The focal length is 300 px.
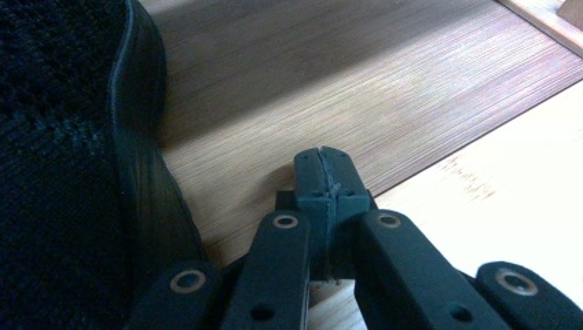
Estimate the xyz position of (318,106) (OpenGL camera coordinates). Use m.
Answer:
(0.012, 0.026, -0.134)

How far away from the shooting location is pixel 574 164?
0.12 m

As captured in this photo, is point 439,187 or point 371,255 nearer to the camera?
point 371,255

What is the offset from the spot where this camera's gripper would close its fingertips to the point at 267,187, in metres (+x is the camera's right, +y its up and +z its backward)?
(-0.019, -0.001, -0.005)

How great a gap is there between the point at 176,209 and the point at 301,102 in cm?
7.1

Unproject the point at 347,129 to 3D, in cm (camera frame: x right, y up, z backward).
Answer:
(2.4, 1.5, -12.8)

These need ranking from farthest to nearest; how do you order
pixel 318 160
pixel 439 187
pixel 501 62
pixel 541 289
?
pixel 501 62, pixel 439 187, pixel 318 160, pixel 541 289

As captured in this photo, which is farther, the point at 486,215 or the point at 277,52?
the point at 277,52

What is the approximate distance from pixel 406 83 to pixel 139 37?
119 millimetres

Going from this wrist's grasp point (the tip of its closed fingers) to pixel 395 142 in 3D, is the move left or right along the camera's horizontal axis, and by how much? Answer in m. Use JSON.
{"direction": "right", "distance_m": 0.033}

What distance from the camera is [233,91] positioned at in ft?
0.47

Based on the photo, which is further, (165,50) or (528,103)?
(165,50)

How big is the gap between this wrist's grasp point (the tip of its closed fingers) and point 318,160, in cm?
2.5

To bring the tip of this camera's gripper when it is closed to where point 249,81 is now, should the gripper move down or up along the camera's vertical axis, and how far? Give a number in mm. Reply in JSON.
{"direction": "up", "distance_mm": 48}

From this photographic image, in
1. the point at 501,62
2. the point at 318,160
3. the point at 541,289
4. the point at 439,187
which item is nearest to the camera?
the point at 541,289

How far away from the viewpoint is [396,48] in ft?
0.48

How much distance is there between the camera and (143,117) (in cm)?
11.4

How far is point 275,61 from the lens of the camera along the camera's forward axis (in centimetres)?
14.9

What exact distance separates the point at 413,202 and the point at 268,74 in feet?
0.29

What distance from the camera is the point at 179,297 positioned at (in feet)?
0.17

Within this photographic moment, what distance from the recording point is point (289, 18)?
162mm

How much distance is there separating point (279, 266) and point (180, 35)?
15.0 centimetres

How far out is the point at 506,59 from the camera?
0.455 feet

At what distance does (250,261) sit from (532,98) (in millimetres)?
140

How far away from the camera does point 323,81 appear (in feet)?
0.46

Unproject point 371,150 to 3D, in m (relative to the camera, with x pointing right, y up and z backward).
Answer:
(0.033, 0.006, -0.123)
